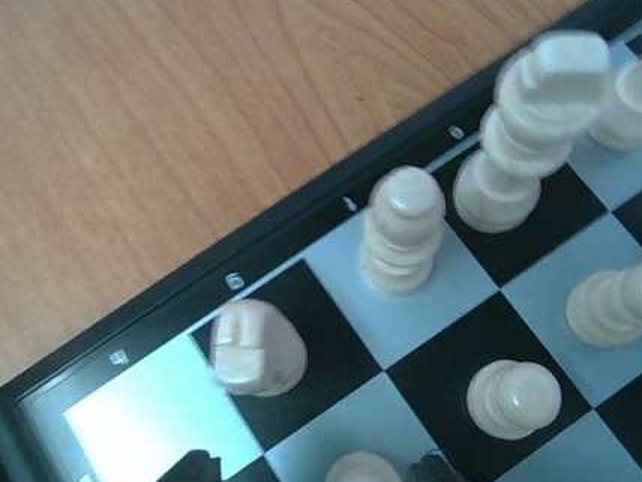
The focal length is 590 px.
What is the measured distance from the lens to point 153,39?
0.176 m

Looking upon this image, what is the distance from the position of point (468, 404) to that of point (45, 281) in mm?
112

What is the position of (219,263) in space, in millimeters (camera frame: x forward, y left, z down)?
(136, 24, 5)

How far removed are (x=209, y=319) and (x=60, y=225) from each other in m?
0.058

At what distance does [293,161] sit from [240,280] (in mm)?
42

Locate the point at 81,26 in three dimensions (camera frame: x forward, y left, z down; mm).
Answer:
(179, 72, -64)

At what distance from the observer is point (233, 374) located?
9.4cm

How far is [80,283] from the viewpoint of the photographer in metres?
0.155

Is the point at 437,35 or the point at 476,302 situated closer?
the point at 476,302

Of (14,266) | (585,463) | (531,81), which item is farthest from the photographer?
(14,266)

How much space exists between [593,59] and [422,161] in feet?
0.190

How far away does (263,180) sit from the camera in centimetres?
16.0

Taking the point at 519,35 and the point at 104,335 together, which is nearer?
the point at 104,335

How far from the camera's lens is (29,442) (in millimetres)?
126

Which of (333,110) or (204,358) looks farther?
(333,110)

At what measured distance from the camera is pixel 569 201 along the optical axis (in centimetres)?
13.6

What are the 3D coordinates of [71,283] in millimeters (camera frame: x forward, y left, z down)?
(155, 66, 11)

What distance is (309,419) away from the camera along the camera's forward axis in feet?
0.409

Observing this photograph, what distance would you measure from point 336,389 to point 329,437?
0.010 m

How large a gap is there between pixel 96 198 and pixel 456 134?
0.318 ft

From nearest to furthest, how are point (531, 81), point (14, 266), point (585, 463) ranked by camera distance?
1. point (531, 81)
2. point (585, 463)
3. point (14, 266)

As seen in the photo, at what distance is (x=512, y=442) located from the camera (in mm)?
121

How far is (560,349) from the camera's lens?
12.6 cm
